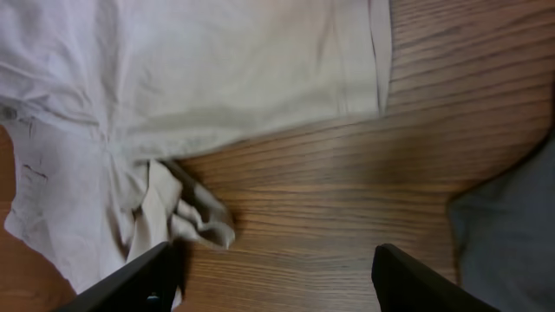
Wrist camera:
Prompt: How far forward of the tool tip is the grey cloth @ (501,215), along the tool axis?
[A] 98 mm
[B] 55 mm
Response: A

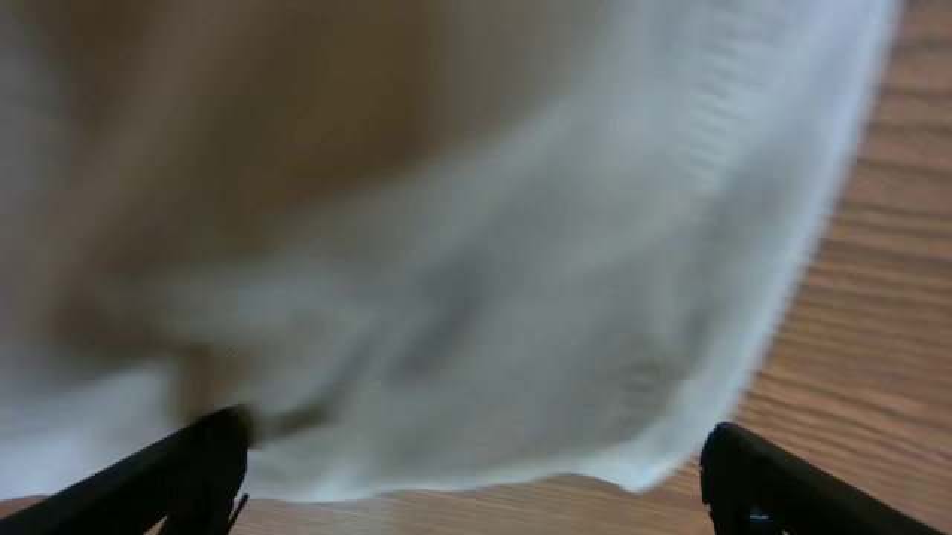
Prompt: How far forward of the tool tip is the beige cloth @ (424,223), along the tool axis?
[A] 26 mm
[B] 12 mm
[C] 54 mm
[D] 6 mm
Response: C

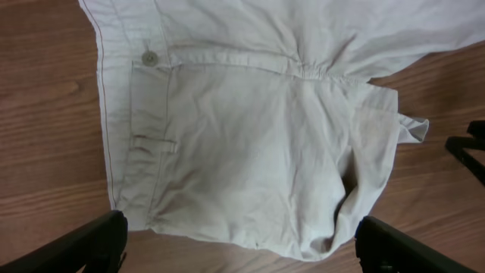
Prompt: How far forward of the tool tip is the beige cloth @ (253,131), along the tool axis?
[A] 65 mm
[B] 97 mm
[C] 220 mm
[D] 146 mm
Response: C

